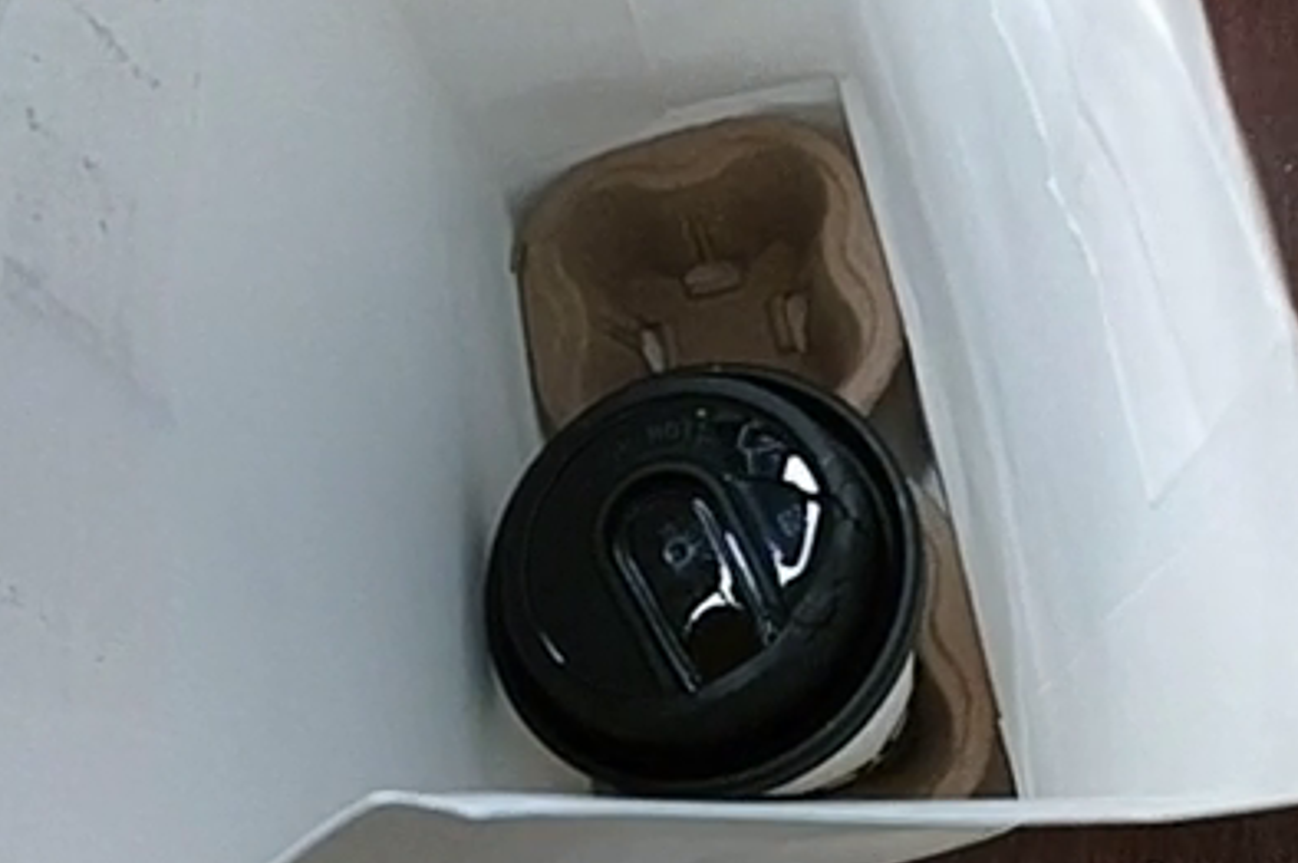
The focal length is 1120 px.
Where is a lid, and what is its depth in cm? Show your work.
Location: (617, 489)
Edge pixels: (485, 581), (924, 581)
Span in pixels = 924 − 485 = 439 px
Actual span ≈ 8.5 cm
Distance from the camera = focal length × actual span ÷ span in pixels = 1120 × 8.5 ÷ 439 = 21.7 cm
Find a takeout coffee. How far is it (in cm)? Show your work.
Location: (703, 584)
Edge pixels: (489, 583), (920, 583)
Span in pixels = 920 − 489 = 431 px
Actual span ≈ 8.4 cm
Distance from the camera = focal length × actual span ÷ span in pixels = 1120 × 8.4 ÷ 431 = 21.8 cm
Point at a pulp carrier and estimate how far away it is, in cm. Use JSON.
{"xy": [703, 261], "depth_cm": 35.0}
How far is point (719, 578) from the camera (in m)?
0.204
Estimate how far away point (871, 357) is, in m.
0.318
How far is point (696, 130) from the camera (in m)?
0.316
